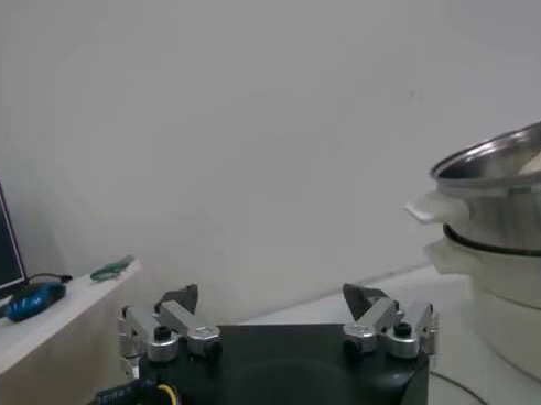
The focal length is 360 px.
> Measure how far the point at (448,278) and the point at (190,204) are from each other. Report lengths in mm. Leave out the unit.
499
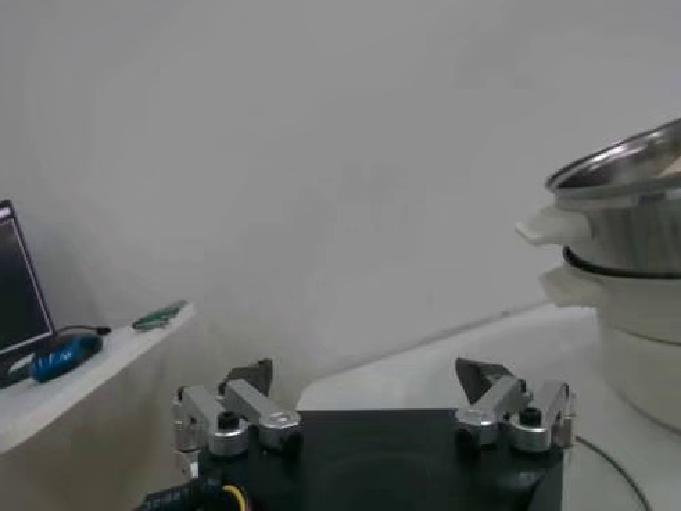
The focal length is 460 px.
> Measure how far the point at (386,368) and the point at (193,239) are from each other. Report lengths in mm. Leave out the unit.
380
